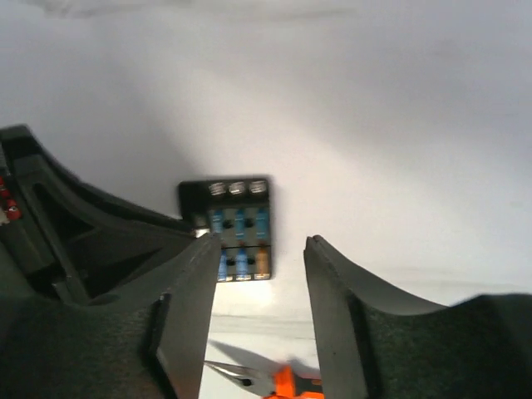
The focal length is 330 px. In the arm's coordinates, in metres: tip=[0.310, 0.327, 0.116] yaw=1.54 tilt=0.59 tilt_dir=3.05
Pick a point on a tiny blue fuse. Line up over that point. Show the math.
Tiny blue fuse: at (238, 216)
Going straight down, the gripper lands at: (256, 189)
Gap right in the picture ≈ -0.012 m
Gap up in the picture ≈ -0.017 m
Picture right, in the arm's axes = (cos(yaw), sin(yaw)) = (cos(1.54), sin(1.54)) = (0.031, 1.000)
Picture up, in the arm's axes = (-sin(yaw), cos(yaw)) = (-1.000, 0.031)
Move = gap right * picture right + gap up * picture up = -0.012 * (0.031, 1.000) + (-0.017) * (-1.000, 0.031) = (0.017, -0.013) m
Goal = tip + move = (0.310, 0.327) + (0.017, -0.013) = (0.327, 0.314) m
Length of the move = sqrt(0.017^2 + (-0.013)^2) = 0.021 m
Lined up to begin with (within 0.02 m)? 0.021 >= 0.02, so no
